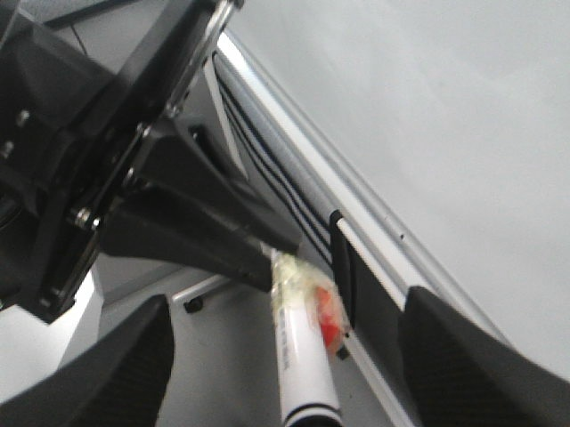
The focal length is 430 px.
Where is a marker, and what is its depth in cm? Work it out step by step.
Position in the image: (302, 356)
Endpoints: (276, 344), (323, 339)
Span in pixels = √((323 - 276)² + (344 - 339)²) = 47 px
Actual span ≈ 1.3 cm
Depth = focal length × actual span / span in pixels = 430 × 1.3 / 47 = 11.9 cm
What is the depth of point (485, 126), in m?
0.203
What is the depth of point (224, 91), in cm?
73.8
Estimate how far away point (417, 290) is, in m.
0.110
